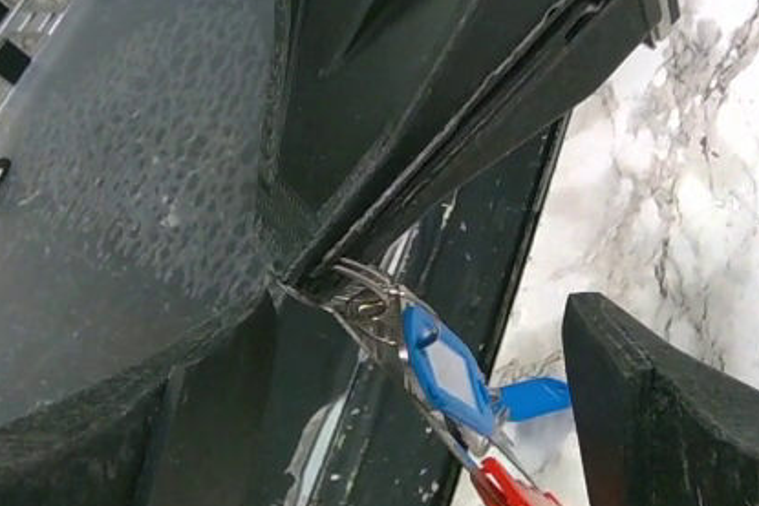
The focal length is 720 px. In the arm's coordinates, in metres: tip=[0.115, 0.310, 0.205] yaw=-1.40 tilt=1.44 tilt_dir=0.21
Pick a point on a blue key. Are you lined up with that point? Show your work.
Blue key: pixel (544, 395)
Where the gripper would land if it went straight down: (418, 303)
Gap right in the picture ≈ -0.011 m (as if seen from straight overhead; perspective puts the point's pixel right of the landing spot)
Gap up in the picture ≈ 0.035 m (as if seen from straight overhead; perspective puts the point's pixel below the landing spot)
Picture right, in the arm's axes = (cos(yaw), sin(yaw)) = (cos(-1.40), sin(-1.40)) = (0.170, -0.985)
Picture up, in the arm's axes = (-sin(yaw), cos(yaw)) = (0.985, 0.170)
Move = gap right · picture right + gap up · picture up = -0.011 · (0.170, -0.985) + 0.035 · (0.985, 0.170) = (0.033, 0.017) m
Goal = tip + move = (0.115, 0.310) + (0.033, 0.017) = (0.148, 0.327) m
Distance to move = √(0.033² + 0.017²) = 0.037 m
Lined up (within 0.02 m)? 0.037 ≥ 0.02, so no
